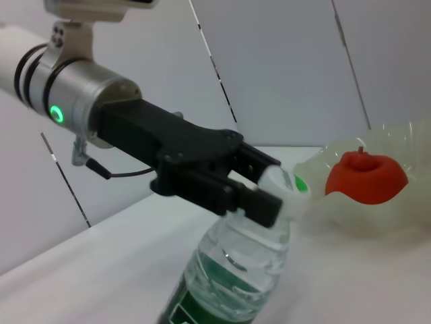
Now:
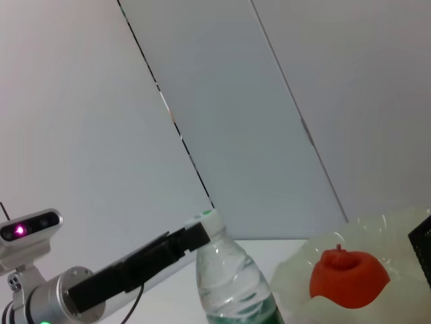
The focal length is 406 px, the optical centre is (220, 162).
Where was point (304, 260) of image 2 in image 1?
[322, 162]
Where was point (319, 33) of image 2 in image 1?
out of view
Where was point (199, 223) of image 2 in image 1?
moved
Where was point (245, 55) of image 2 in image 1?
out of view
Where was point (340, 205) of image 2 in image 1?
[365, 112]
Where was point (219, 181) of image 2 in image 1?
[241, 85]
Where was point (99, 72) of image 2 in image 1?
out of view
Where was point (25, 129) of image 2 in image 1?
[43, 14]
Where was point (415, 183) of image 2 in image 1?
out of view
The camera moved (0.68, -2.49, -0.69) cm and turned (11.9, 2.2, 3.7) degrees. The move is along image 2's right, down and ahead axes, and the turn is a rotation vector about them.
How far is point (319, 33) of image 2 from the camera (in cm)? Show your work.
Same point in image 1: out of view, so can't triangulate
Depth ≈ 55.4 cm
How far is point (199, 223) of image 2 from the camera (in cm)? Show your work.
Same point in image 1: it moved, so can't triangulate
Depth ≈ 33.8 cm
